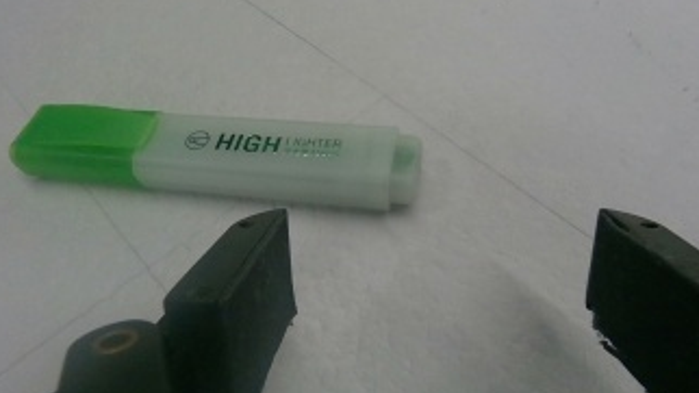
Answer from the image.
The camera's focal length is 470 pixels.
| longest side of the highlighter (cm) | 12 |
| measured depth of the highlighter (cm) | 14 |
